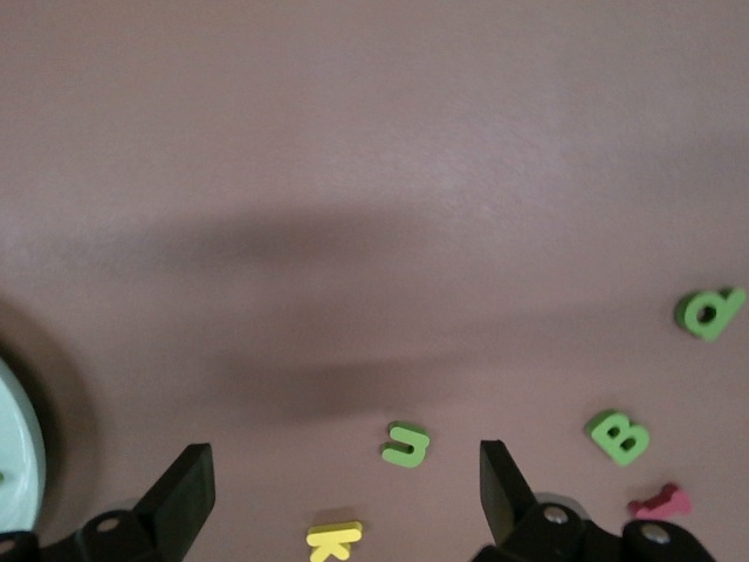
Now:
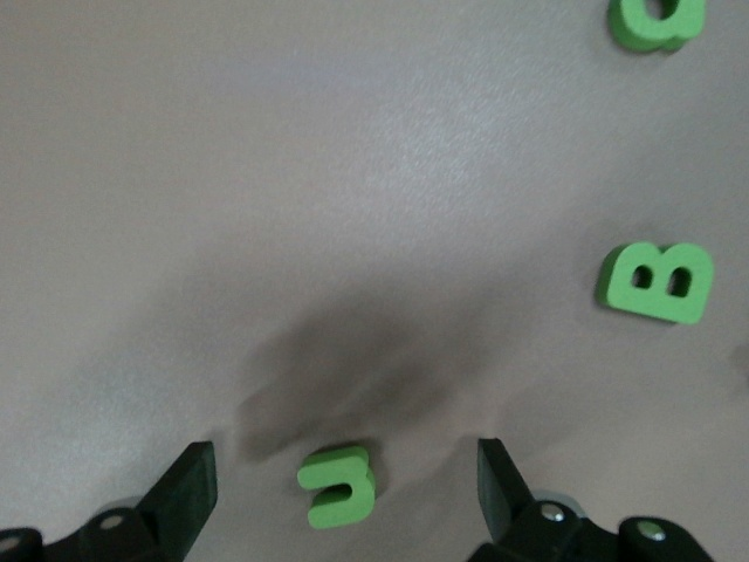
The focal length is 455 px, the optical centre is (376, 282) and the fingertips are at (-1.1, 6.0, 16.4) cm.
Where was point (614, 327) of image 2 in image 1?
[584, 445]
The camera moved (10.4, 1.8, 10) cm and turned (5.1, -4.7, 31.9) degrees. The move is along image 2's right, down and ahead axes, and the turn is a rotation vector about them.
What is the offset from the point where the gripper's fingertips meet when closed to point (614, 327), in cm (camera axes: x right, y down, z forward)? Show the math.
In image 1: (584, 445)
Lens distortion: small
Without the rotation = (584, 445) rotated by (-5.1, 4.7, -31.9) degrees = (707, 342)
Disparity in x = 707 - 614 = 93 px
Pixels from centre = 707 - 376 = 331 px
Depth = (focal length * move right - pixels from centre * move ahead) / disparity = (455 * 10.4 - 331 * 10) / 93 = (4732 - 3310) / 93 = 1422 / 93 = 15.3 cm
Right of the camera = (x - centre x) * depth / focal length = (614 - 376) * 15.3 / 455 = 8.0 cm
Down from the camera = (y - centre y) * depth / focal length = (327 - 282) * 15.3 / 455 = 1.5 cm
From the fingertips = (right, down, depth) - fingertips = (8.0, 1.5, 15.3) - (-1.1, 6.0, 16.4) = (9.1, -4.5, -1.1) cm
Between the fingers? no
